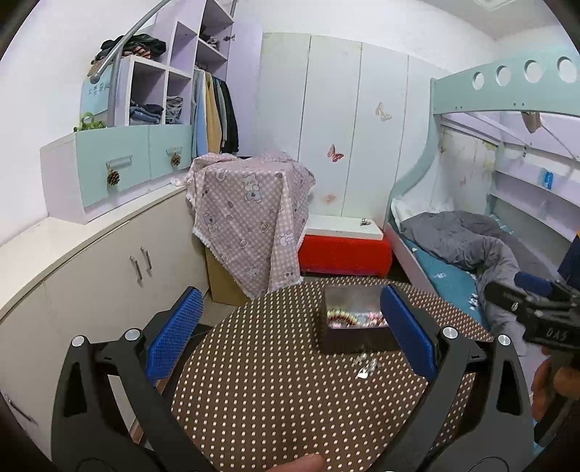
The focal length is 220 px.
2 m: is the spot at pixel (322, 124) farther than that from the camera?
No
the camera and the spot at pixel (309, 243) less than 2 m apart?
Yes
For this image, determine the depth of the spot at pixel (417, 281).
Roughly 1.099 m from the viewpoint.
Depth to the spot at pixel (384, 129), please.
It's about 1.496 m away.
